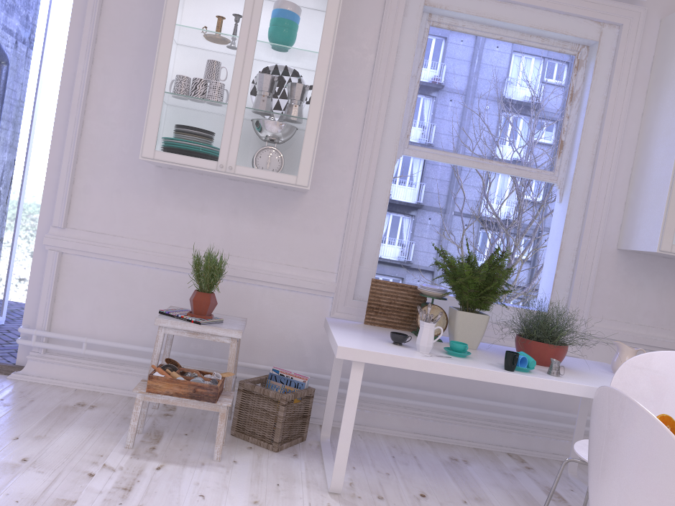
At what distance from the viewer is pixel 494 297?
2948 mm

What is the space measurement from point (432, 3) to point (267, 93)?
116 centimetres

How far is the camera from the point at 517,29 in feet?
12.0

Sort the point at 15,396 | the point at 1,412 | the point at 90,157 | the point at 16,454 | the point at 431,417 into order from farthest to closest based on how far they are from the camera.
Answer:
the point at 431,417 → the point at 90,157 → the point at 15,396 → the point at 1,412 → the point at 16,454

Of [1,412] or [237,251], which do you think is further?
[237,251]

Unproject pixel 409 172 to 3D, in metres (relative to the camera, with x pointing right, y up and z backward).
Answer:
(0.78, 0.87, -6.89)

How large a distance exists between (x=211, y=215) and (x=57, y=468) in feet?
4.95

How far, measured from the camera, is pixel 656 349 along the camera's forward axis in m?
3.69

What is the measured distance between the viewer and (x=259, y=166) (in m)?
3.06

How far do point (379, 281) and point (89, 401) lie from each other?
1.58 meters

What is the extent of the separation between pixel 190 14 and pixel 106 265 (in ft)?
4.52

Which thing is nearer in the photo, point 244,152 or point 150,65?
point 244,152

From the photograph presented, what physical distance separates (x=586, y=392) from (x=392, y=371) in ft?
3.93

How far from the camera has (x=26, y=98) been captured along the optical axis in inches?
166

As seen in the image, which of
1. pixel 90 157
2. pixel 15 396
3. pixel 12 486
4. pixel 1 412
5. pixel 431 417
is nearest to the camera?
pixel 12 486

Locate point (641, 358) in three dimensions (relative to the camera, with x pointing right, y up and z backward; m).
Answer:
(1.16, -0.40, -2.44)

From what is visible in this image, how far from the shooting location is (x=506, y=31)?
12.0 ft

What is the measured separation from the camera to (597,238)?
3.63 meters

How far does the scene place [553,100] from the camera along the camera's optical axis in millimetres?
3721

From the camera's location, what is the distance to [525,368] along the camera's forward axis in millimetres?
2640

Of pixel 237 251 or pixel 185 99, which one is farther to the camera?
pixel 237 251

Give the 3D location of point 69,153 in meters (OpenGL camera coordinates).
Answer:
(-1.41, 0.52, -3.34)

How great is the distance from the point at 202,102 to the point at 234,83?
0.58 feet
